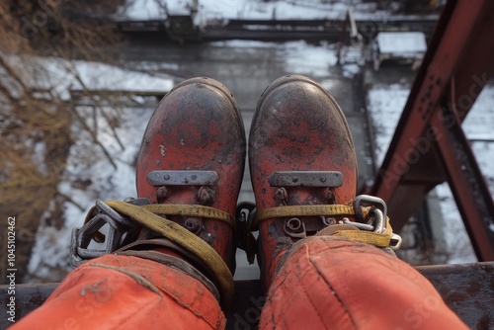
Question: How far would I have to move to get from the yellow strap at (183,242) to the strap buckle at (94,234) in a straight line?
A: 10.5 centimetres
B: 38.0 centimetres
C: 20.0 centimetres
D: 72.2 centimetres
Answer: A

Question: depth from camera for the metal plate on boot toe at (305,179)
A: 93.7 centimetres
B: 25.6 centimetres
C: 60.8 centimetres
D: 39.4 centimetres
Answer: C

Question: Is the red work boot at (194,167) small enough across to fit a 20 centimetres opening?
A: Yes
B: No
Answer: A

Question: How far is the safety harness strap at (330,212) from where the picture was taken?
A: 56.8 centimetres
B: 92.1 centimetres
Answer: A

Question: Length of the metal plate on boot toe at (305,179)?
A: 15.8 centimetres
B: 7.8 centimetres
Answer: B

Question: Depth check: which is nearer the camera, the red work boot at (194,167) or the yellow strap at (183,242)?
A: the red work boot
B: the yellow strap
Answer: B

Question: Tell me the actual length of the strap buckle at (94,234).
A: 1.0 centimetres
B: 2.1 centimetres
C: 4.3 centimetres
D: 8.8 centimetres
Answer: D

